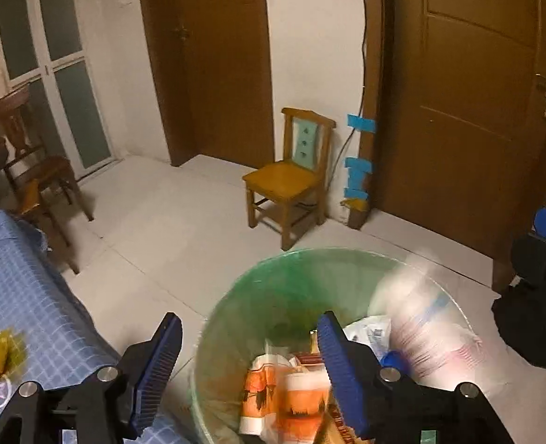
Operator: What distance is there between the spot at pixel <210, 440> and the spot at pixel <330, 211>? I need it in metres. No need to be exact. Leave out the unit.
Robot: 1.27
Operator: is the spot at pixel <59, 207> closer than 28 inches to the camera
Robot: No
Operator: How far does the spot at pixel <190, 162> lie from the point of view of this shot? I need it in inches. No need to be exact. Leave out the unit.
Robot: 76
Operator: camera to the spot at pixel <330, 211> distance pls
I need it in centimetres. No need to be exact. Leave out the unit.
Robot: 135
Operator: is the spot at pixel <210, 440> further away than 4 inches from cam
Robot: Yes
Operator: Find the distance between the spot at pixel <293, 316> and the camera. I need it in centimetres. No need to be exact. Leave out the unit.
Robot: 30
